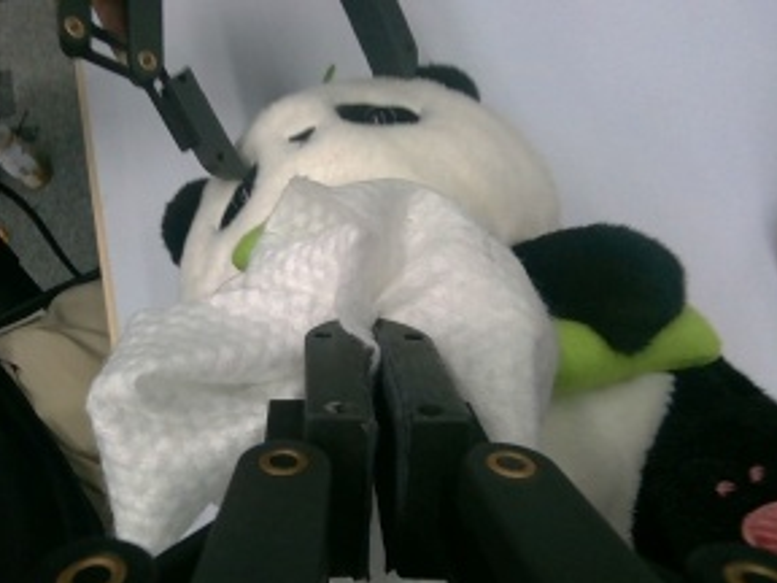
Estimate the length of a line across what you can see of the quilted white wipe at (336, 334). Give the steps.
True size ≈ 9.2 cm
Endpoints: (89, 406), (527, 280)
Size in pixels = √((527 - 89)² + (406 - 280)²) = 456 px
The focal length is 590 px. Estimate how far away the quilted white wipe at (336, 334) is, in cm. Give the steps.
Depth = focal length × true size / size in pixels = 590 × 9.2 / 456 = 11.9 cm
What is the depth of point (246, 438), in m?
0.12
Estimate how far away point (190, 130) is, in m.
0.19
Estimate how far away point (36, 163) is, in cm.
117.0
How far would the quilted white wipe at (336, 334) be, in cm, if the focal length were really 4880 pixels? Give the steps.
Depth = focal length × true size / size in pixels = 4880 × 9.2 / 456 = 98.5 cm
